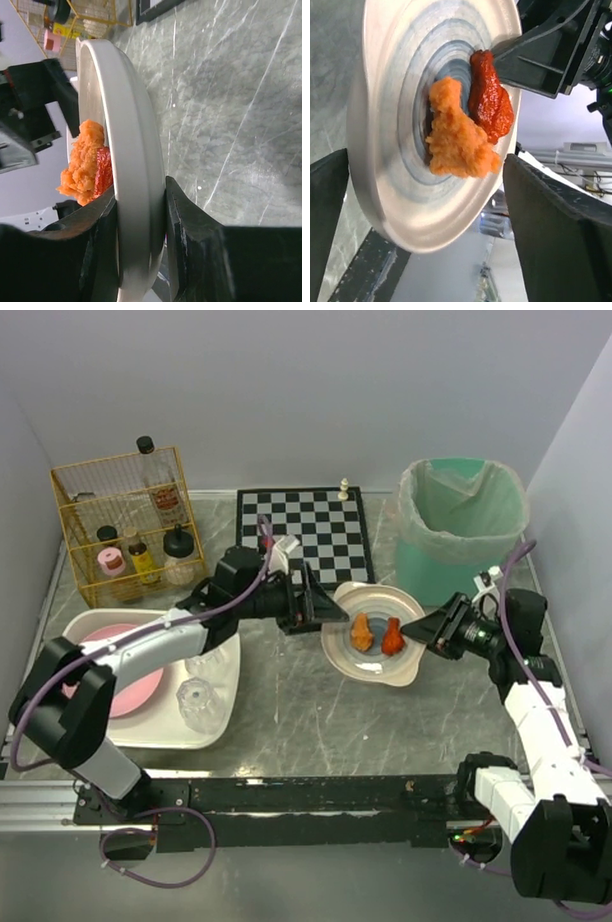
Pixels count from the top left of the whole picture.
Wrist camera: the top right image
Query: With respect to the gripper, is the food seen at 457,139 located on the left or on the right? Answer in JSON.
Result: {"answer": "right"}
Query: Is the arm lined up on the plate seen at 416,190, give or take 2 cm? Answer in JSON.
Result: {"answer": false}
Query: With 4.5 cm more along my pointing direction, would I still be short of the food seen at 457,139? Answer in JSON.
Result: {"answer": false}
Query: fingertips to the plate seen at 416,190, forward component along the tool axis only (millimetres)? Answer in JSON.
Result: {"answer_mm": 5}
